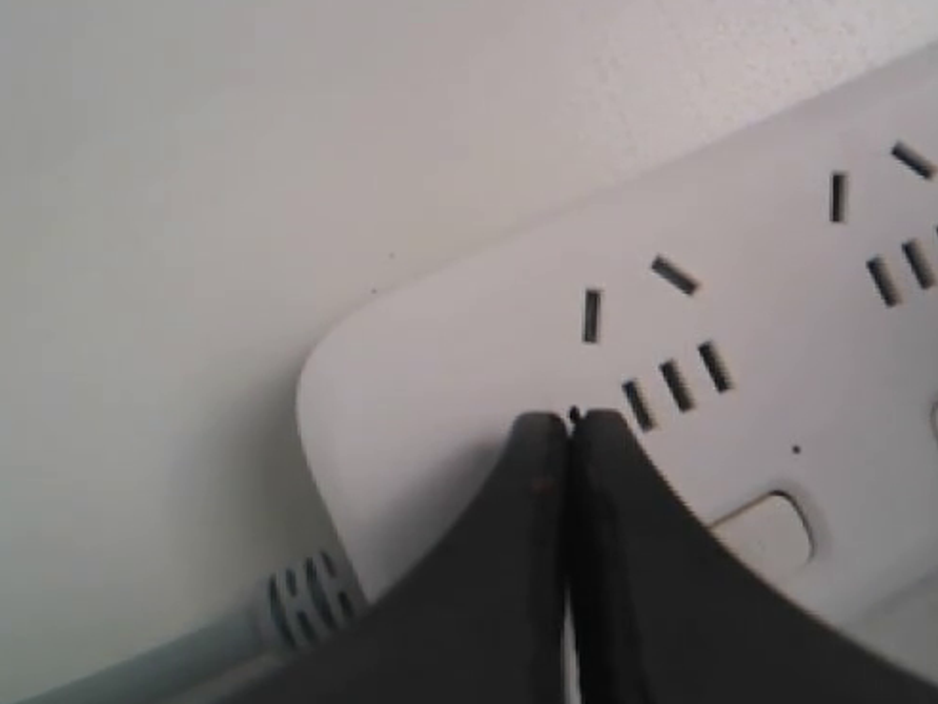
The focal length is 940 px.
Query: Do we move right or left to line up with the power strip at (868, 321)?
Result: Right.
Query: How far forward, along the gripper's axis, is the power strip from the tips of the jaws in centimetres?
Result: About 2.8 cm.
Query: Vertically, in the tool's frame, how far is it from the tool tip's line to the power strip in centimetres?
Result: Up 1.5 cm.
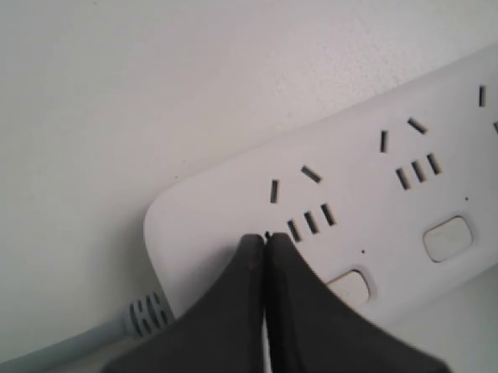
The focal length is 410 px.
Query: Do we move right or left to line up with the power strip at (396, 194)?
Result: Right.
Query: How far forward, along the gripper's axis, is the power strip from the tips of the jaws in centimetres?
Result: About 2.8 cm.
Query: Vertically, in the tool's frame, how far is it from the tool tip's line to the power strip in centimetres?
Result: Up 1.5 cm.
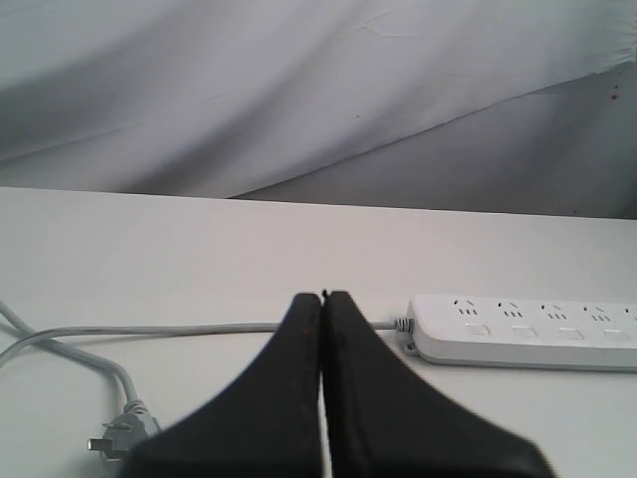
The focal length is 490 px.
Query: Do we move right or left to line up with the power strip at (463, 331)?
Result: Right.
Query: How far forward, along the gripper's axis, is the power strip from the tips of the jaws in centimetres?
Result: About 25.5 cm.
